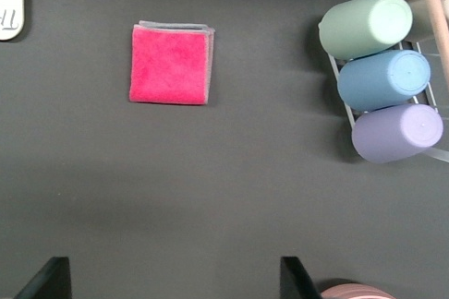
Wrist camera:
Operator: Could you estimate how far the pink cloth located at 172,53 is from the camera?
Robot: 53.7 centimetres.
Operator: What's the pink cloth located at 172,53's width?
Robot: 11.9 centimetres.
